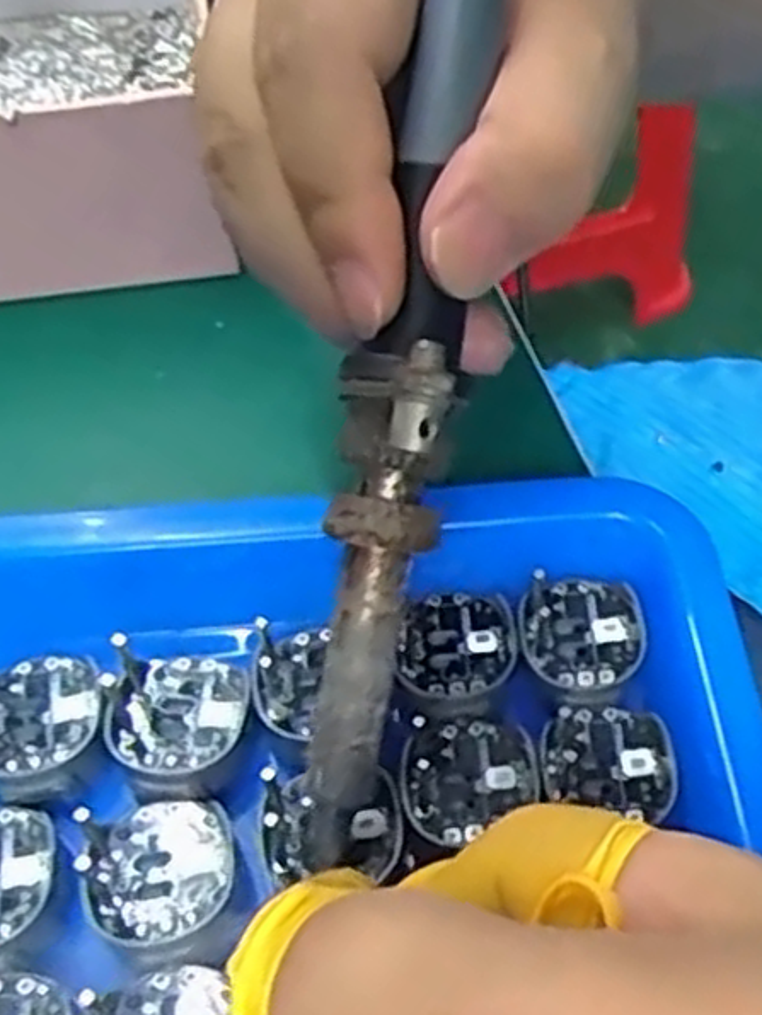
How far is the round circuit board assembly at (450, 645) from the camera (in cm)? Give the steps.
Endpoints: (397, 652), (517, 652)
True size ~ 2.4 cm
Size in the image = 517 - 397 = 120 px
Focal length ~ 1150 px
Distance = focal length * true size / size in the image = 1150 * 2.4 / 120 = 23.0 cm
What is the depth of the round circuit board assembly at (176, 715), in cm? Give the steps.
Endpoints: (113, 634), (219, 787)
True size ~ 3.5 cm
Size in the image = sqrt((219 - 113)**2 + (787 - 634)**2) = 186 px
Distance = focal length * true size / size in the image = 1150 * 3.5 / 186 = 21.6 cm
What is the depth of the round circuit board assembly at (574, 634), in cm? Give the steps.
Endpoints: (519, 634), (646, 634)
True size ~ 2.6 cm
Size in the image = 646 - 519 = 127 px
Distance = focal length * true size / size in the image = 1150 * 2.6 / 127 = 23.5 cm
